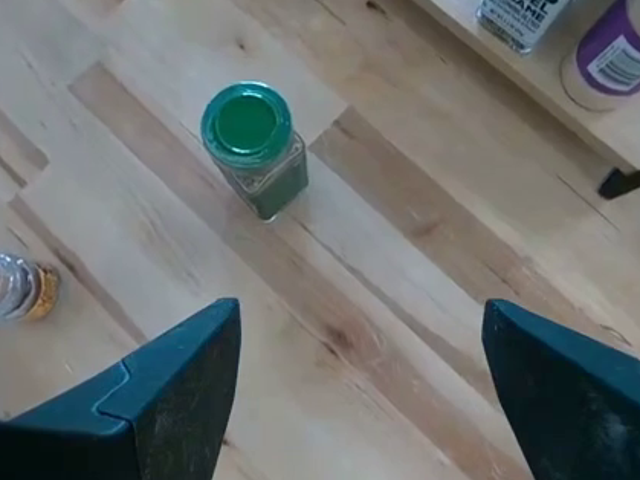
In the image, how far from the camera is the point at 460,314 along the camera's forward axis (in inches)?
13.04

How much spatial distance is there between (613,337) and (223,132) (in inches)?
11.17

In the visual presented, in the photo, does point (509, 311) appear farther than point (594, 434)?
Yes

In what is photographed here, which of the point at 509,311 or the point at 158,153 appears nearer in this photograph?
the point at 509,311

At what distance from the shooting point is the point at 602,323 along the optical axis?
330 millimetres

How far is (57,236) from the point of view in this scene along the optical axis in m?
0.339

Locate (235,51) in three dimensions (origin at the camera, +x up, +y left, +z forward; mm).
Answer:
(139, 62, 360)

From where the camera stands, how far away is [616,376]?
0.069m

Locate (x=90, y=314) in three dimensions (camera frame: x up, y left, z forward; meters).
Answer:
(-0.050, 0.154, 0.331)

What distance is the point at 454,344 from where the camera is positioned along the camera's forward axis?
0.328m

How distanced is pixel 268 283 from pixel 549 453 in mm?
263

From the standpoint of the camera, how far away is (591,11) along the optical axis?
30.8cm

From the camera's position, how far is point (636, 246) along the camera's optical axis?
0.338 m

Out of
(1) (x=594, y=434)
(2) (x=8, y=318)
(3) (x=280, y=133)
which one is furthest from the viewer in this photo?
(2) (x=8, y=318)

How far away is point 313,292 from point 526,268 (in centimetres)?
14.5

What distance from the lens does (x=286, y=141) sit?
9.37 inches

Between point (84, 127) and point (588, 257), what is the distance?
365 mm

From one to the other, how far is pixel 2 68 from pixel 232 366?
372 millimetres

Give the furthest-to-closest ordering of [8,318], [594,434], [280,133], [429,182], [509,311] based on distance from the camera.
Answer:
[429,182]
[8,318]
[280,133]
[509,311]
[594,434]

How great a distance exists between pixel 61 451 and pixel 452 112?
0.348 meters

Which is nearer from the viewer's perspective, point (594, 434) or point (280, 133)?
point (594, 434)

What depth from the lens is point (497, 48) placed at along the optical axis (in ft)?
1.022

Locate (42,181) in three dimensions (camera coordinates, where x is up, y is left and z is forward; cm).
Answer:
(4.2, 19.6, 34.5)
